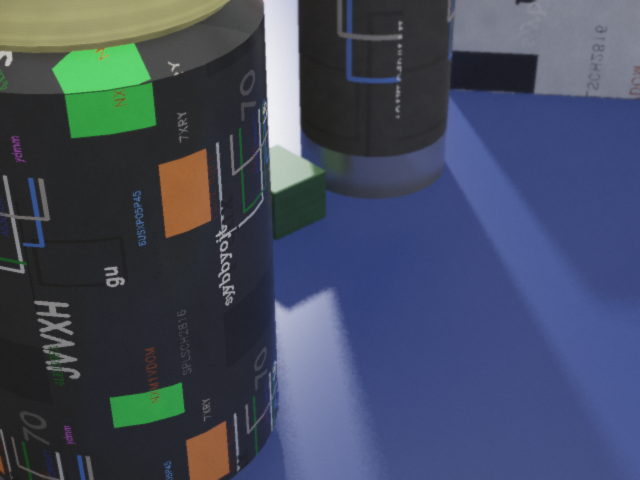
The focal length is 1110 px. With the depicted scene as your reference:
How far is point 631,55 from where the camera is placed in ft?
1.285

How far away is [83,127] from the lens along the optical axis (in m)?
0.180

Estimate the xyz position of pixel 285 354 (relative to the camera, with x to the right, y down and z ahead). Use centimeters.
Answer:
(-0.9, 2.9, 28.3)

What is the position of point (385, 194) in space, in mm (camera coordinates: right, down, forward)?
(20, -14, 345)

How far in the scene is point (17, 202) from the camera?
189 millimetres

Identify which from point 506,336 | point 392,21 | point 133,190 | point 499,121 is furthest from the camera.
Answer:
point 499,121

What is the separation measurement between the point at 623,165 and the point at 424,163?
2.71 inches

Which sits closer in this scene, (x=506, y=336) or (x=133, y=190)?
(x=133, y=190)

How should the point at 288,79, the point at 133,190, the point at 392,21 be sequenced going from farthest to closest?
the point at 288,79, the point at 392,21, the point at 133,190

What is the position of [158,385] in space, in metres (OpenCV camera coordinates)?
(-0.031, 0.028, 0.214)

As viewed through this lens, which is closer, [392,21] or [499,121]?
[392,21]

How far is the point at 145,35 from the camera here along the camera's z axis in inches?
7.05

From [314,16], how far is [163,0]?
0.486ft

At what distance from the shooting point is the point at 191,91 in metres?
0.186

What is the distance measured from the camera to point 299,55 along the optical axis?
339mm

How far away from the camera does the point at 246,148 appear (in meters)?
0.204

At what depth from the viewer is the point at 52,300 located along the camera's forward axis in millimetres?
200

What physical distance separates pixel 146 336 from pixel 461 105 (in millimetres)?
220

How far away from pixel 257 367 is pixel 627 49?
22.0 cm

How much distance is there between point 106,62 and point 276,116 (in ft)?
0.706

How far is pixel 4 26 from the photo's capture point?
17.3 cm

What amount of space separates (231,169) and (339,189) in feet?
0.484
